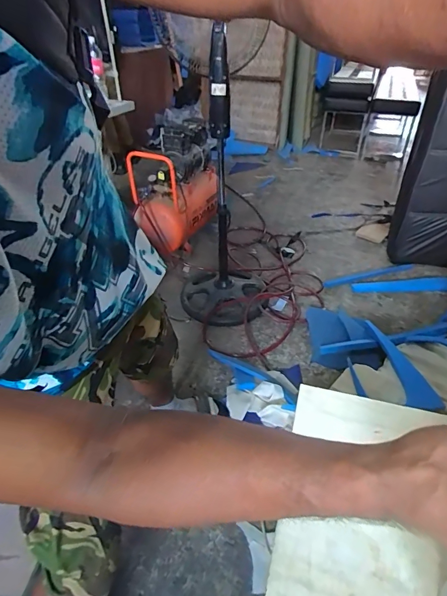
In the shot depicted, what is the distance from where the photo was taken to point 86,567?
0.53m

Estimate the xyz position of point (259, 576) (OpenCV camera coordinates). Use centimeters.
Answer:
(8.6, 67.6, 89.7)

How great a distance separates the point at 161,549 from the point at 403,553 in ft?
2.15

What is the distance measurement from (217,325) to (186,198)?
81.9cm

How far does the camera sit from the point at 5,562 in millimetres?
844

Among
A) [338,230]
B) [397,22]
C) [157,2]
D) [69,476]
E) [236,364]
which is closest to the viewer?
[397,22]

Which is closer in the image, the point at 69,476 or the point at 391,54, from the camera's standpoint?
the point at 391,54

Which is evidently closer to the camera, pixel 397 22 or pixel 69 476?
pixel 397 22

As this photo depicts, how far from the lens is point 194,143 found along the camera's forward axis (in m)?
2.03

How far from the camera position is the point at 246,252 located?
218.6 cm

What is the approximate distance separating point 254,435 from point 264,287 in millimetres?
1567

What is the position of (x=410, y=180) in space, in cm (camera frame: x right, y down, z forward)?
(99.4, -62.5, 196.1)

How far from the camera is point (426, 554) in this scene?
0.48 meters

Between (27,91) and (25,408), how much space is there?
209 mm

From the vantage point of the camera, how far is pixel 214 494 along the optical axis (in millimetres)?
269

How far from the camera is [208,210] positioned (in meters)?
2.25

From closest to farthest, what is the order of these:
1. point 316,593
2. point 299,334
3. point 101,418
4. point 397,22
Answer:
point 397,22 < point 101,418 < point 316,593 < point 299,334

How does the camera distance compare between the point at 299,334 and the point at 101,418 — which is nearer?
the point at 101,418

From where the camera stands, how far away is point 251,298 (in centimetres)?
175.2

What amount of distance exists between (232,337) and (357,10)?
1417mm

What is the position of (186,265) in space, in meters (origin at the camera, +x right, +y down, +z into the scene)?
(-0.201, -0.174, 2.014)

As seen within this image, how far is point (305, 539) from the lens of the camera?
0.51 meters

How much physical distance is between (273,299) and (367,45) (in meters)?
1.61
